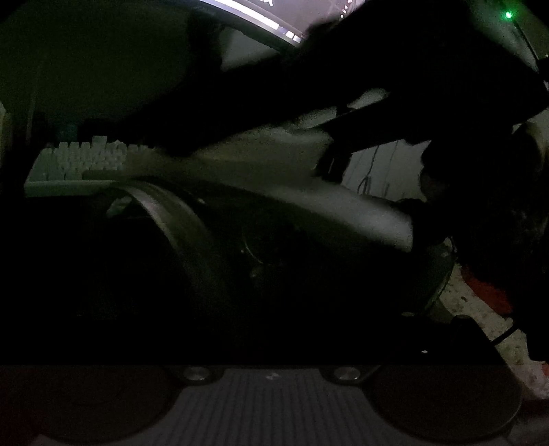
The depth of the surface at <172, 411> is 0.05 m.
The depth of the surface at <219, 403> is 0.05 m.
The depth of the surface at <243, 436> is 0.04 m.
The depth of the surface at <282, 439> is 0.04 m.
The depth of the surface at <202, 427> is 0.04 m.
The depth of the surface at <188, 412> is 0.05 m.
